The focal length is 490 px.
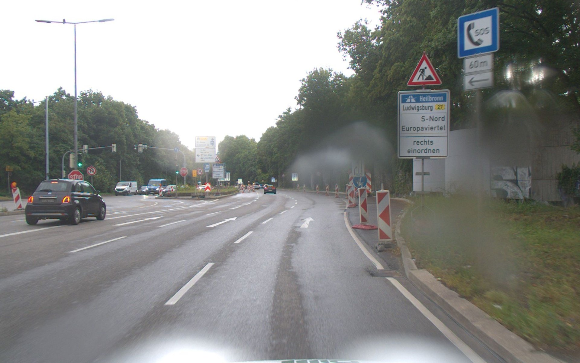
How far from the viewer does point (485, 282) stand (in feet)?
20.5

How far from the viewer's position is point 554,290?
5926mm

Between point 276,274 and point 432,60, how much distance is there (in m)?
7.07

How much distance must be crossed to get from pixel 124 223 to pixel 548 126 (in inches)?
780

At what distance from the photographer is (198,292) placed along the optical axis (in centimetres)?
653

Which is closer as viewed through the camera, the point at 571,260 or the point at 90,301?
the point at 90,301

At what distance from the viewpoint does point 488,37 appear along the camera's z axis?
704cm

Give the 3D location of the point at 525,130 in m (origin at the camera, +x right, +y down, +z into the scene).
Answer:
(13.03, -2.58, 27.56)

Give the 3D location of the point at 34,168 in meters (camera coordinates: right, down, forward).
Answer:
(-32.75, -1.18, 61.45)

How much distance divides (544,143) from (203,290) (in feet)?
72.2

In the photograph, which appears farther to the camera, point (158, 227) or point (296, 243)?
point (158, 227)

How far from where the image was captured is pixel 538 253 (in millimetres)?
8420

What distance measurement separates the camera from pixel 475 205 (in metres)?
20.1

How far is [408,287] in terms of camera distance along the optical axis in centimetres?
700

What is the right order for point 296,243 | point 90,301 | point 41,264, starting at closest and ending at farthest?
point 90,301 → point 41,264 → point 296,243

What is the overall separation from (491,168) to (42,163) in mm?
56130

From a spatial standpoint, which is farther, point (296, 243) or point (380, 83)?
point (380, 83)

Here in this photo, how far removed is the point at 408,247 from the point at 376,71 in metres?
20.4

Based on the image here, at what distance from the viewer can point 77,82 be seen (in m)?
31.4

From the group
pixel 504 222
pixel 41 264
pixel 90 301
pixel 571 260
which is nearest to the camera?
pixel 90 301

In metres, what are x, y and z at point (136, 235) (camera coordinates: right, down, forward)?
(-4.35, 1.48, 13.42)

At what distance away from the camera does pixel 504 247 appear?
886 centimetres

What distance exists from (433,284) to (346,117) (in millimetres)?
60548
